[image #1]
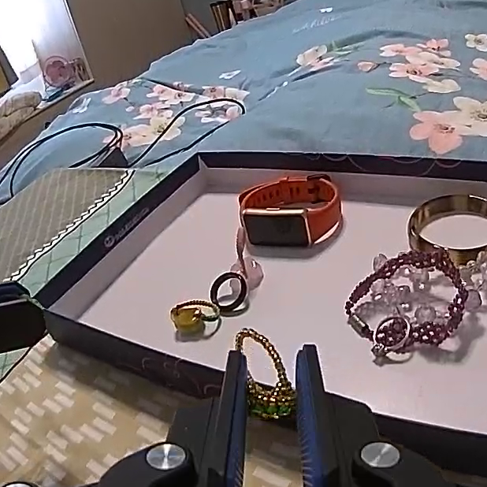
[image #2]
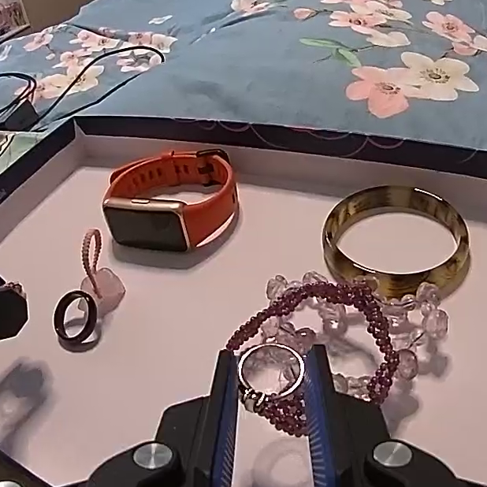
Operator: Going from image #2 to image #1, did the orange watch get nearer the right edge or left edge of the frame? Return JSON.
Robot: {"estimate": "right edge"}
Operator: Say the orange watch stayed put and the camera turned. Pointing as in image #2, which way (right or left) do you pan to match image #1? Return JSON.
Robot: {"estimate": "left"}
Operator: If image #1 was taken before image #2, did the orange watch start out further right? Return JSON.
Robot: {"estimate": "yes"}
